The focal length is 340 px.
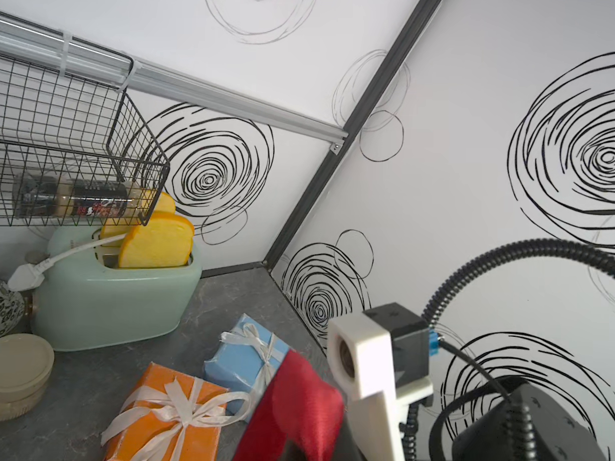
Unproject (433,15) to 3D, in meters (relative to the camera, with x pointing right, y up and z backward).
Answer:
(0.278, 0.445, -0.711)

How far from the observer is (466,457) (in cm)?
20.5

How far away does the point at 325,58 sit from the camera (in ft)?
2.126

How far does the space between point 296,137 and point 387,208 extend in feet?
0.863

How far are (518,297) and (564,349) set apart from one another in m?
0.101

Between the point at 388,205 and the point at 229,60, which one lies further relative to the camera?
the point at 388,205

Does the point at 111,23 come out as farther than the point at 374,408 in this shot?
Yes

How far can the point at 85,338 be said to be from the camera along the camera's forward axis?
54.4 cm

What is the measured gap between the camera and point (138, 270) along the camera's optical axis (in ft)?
1.750

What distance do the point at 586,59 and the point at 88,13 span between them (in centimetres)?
75.1

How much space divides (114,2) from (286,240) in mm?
670

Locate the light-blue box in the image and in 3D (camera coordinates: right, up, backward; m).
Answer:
(239, 360), at (-0.120, -0.215, -0.616)

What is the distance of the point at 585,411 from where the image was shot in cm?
57.2

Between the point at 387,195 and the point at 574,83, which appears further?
the point at 387,195

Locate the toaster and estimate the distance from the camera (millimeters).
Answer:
(115,292), 517 millimeters

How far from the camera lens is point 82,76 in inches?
16.13

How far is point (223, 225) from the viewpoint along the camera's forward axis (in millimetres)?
812

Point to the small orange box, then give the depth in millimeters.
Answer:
[162,450], 458 millimeters

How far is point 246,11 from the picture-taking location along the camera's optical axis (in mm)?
496

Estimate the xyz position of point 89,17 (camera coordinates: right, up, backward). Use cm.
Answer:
(-25.8, 23.7, -39.3)
